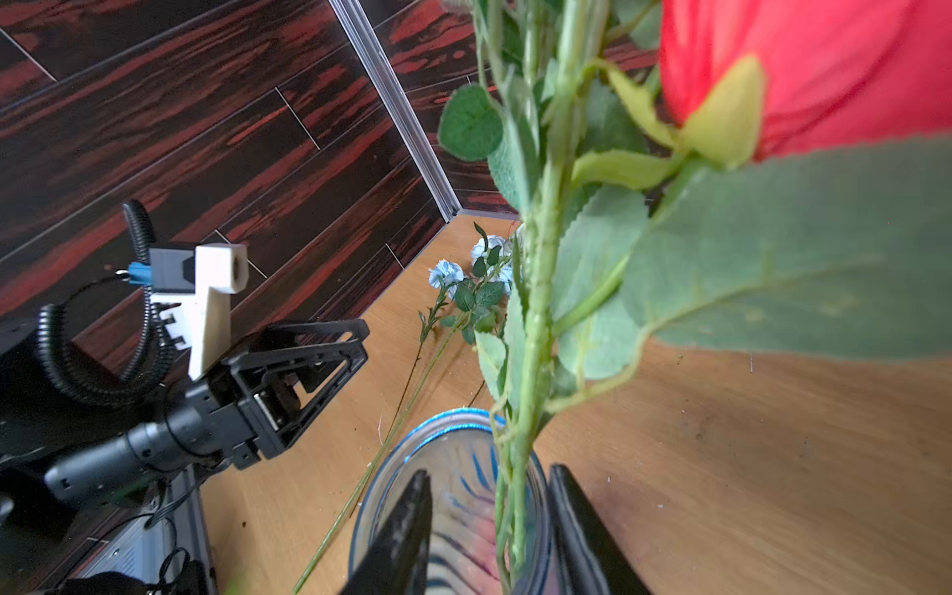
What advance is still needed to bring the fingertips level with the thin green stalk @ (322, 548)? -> 17.0 cm
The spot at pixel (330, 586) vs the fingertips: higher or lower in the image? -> lower
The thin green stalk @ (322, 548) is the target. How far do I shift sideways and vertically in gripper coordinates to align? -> left by 19.7 cm and down by 35.2 cm
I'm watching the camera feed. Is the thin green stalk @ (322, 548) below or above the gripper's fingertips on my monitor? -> below
